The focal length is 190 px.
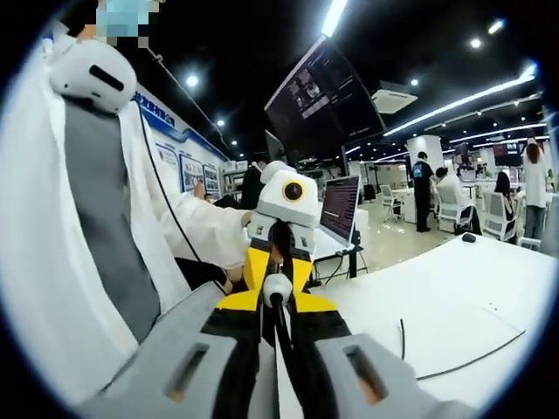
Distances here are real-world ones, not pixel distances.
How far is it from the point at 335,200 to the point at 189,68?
2.580m

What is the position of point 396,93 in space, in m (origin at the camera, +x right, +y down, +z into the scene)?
(2.002, -2.012, 2.204)

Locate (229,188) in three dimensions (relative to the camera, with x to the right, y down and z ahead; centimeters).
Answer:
(-134.1, -58.0, 475.0)

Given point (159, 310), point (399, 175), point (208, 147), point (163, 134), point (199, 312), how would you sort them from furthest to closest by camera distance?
point (399, 175) → point (208, 147) → point (163, 134) → point (199, 312) → point (159, 310)

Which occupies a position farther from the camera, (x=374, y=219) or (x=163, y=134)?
(x=374, y=219)

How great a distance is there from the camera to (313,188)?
0.237 metres

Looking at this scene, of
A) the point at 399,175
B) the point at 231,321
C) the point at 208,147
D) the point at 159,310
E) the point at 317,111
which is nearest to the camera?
the point at 231,321

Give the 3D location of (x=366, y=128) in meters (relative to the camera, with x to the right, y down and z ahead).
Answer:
(0.261, -0.247, 0.470)

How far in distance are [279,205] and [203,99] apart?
10.581ft

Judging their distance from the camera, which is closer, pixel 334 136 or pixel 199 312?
pixel 199 312

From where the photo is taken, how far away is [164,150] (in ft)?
6.520

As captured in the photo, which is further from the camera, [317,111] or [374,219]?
[374,219]

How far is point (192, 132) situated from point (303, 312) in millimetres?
3528

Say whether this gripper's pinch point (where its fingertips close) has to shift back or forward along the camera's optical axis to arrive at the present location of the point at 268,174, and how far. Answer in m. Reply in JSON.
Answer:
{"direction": "forward", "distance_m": 0.132}

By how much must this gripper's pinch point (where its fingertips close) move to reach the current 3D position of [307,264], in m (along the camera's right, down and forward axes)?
(0.023, -0.009, 0.048)

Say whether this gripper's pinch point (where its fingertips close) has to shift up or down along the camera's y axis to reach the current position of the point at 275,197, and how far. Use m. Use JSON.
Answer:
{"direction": "up", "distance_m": 0.079}

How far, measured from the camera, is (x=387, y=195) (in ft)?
13.548

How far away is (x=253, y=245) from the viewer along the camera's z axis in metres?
0.179

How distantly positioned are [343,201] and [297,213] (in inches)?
18.86

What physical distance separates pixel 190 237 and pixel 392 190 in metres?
4.843

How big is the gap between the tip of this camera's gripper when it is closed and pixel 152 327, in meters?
0.195

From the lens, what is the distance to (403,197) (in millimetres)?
3679

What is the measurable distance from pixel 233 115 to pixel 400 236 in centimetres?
401.9

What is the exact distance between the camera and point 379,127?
16.85 inches

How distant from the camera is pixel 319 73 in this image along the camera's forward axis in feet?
1.579

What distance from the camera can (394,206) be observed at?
153.32 inches

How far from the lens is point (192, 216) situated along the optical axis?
0.338m
